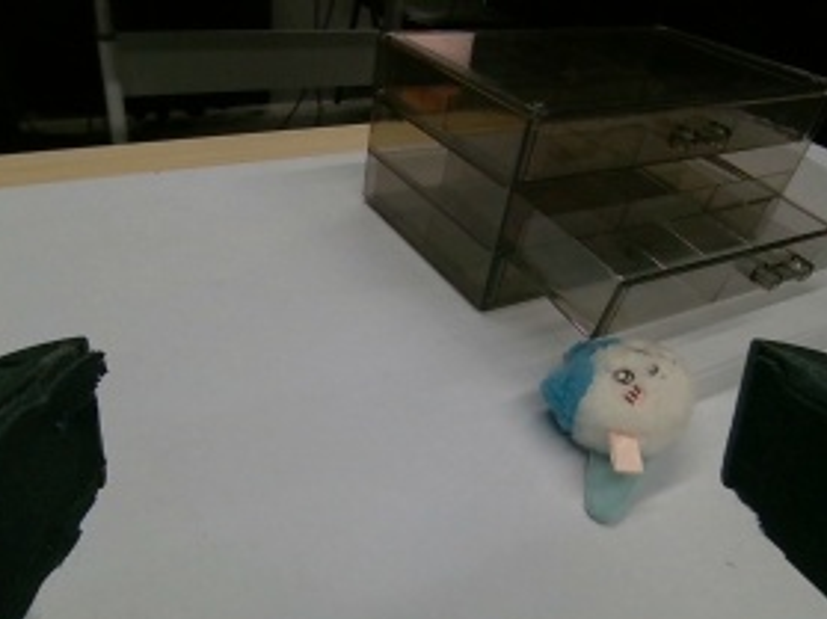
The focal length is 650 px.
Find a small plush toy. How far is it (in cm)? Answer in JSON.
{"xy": [618, 392], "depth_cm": 25.2}
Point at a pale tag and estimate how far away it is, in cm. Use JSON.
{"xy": [626, 448], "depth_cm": 24.1}
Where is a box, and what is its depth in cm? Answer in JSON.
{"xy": [591, 176], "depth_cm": 31.1}
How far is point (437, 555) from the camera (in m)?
0.223
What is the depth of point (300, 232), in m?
0.381
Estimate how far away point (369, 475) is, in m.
0.247
